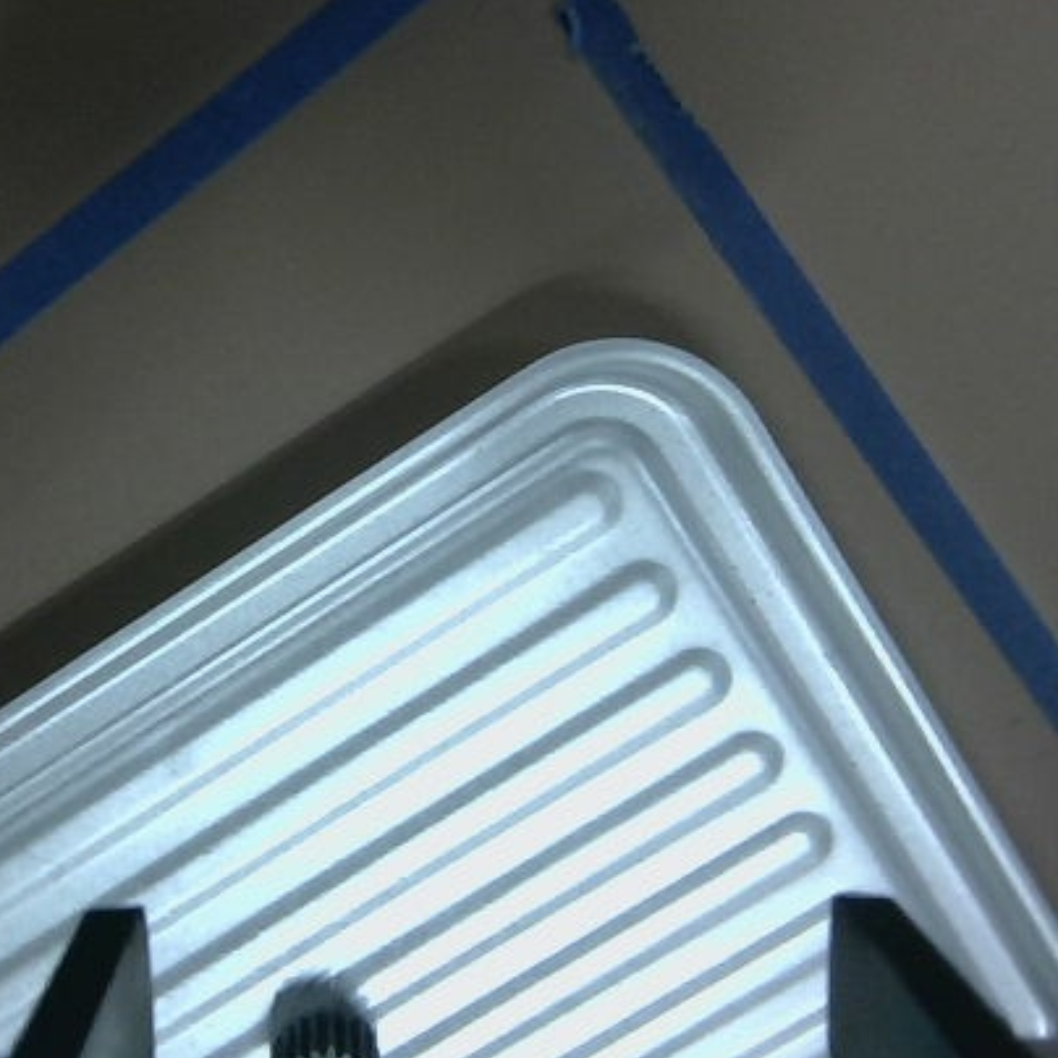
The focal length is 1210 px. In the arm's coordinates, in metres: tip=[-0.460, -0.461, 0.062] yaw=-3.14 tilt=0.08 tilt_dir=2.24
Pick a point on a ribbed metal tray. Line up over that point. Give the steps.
Ribbed metal tray: at (530, 742)
Going straight down, the gripper lands at: (441, 758)
Offset right in the image ~ 0.017 m
Offset up in the image ~ 0.002 m
Image right, in the arm's axes = (cos(yaw), sin(yaw)) = (cos(-3.14), sin(-3.14)) = (-1.000, -0.002)
Image up, in the arm's axes = (-sin(yaw), cos(yaw)) = (0.002, -1.000)
Move = offset right * image right + offset up * image up = 0.017 * (-1.000, -0.002) + 0.002 * (0.002, -1.000) = (-0.017, -0.002) m
Goal = tip + move = (-0.460, -0.461) + (-0.017, -0.002) = (-0.477, -0.463) m
Length of the move = sqrt((-0.017)**2 + (-0.002)**2) = 0.017 m
Lined up already (within 0.02 m)? 0.017 < 0.02, so yes
